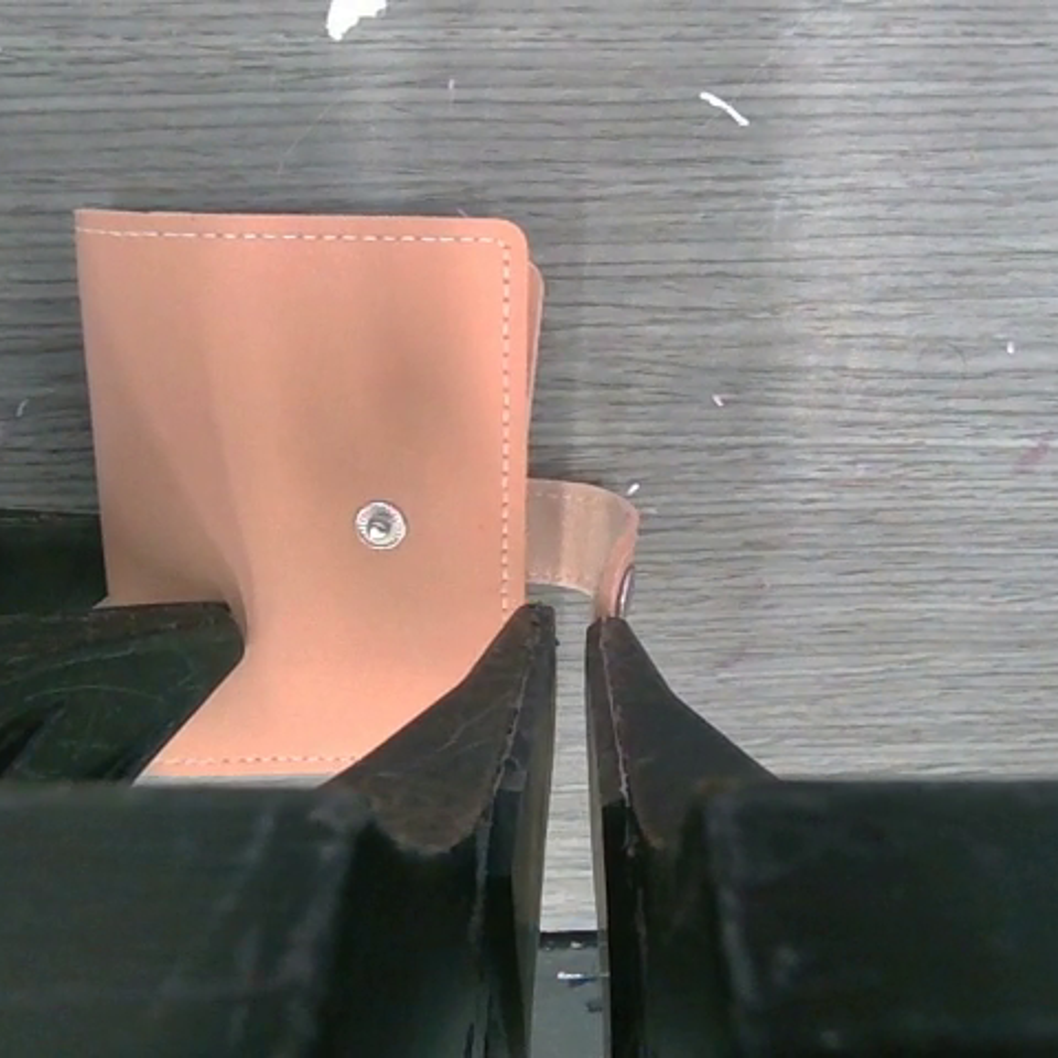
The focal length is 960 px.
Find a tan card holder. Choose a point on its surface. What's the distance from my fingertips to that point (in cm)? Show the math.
Where the fingertips would meet: pixel (567, 640), depth ≈ 14.9 cm
Tan card holder: pixel (311, 342), depth ≈ 15.5 cm
Forward = object depth - fingertip depth = 15.5 - 14.9 = 0.6 cm
Right of the fingertips ≈ -4.2 cm
Down from the fingertips ≈ -4.8 cm
Total distance = sqrt(forward^2 + right^2 + down^2) = sqrt(0.6^2 + (-4.2)^2 + (-4.8)^2) = 6.4 cm
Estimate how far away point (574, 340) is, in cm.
17.8
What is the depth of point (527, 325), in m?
0.157
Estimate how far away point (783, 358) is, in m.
0.180
